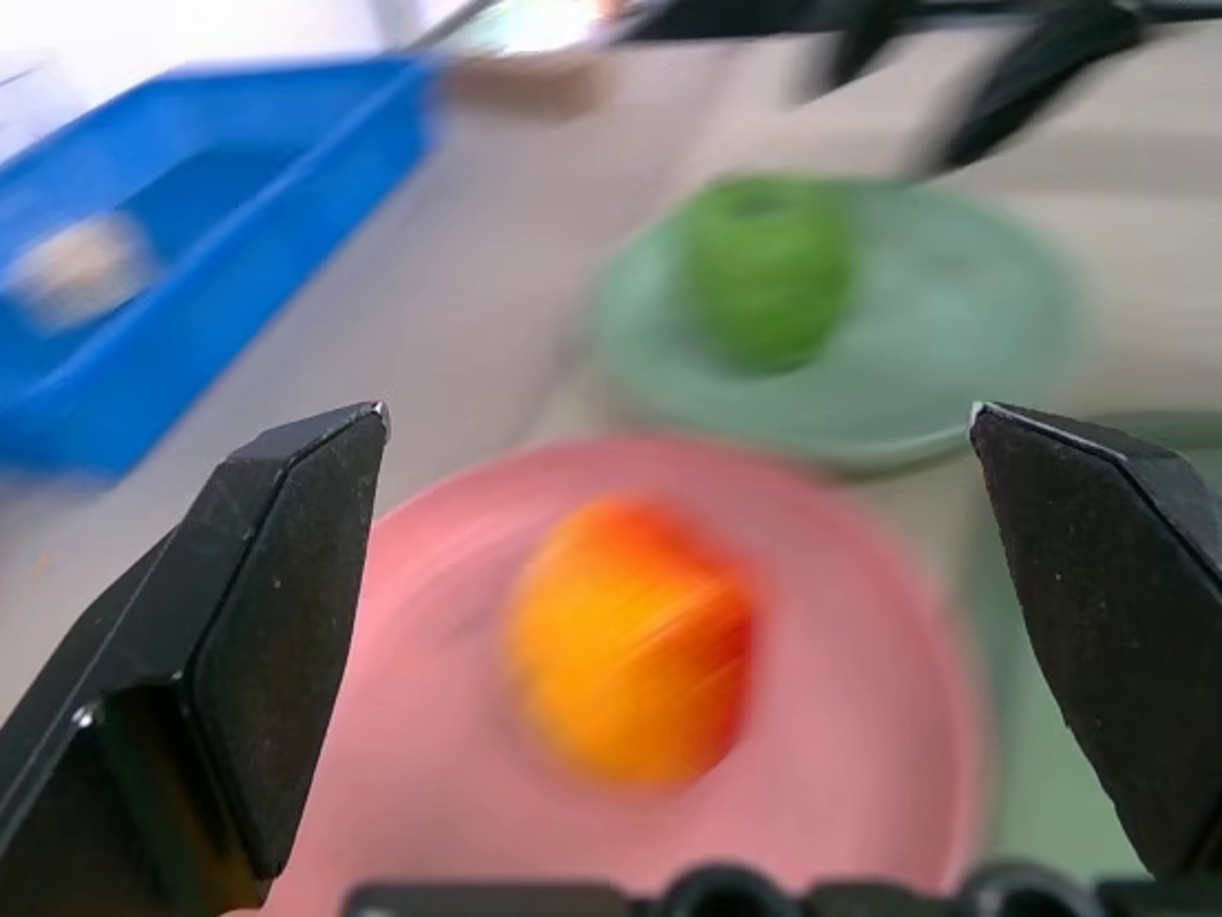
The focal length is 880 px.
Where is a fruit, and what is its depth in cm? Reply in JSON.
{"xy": [633, 630], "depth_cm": 20.1}
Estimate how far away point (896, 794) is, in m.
0.206
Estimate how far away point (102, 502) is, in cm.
36.8
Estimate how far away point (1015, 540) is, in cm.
9.2
